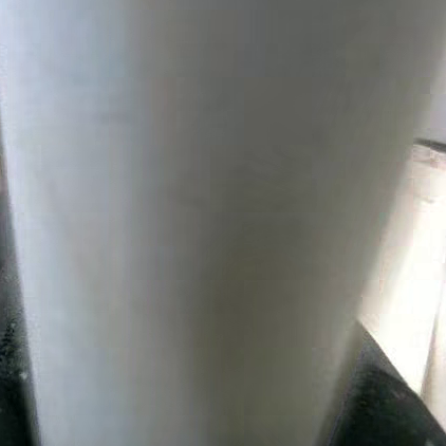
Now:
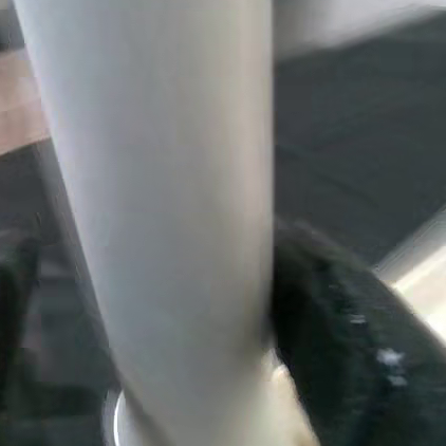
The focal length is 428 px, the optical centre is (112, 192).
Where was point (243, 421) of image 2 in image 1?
out of view
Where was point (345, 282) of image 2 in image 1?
on the gripper
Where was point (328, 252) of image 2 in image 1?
on the gripper
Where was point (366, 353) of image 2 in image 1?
on the gripper
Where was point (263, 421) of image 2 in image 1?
out of view
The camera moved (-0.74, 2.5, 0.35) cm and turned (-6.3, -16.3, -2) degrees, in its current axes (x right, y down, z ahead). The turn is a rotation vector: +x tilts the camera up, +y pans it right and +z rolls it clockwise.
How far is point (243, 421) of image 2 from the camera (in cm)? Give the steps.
Same point in image 1: out of view, so can't triangulate
Estimated depth: about 9.1 cm
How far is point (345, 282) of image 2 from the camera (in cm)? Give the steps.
Same point in image 1: it moves with the camera, so can't triangulate
Estimated depth: about 6.9 cm
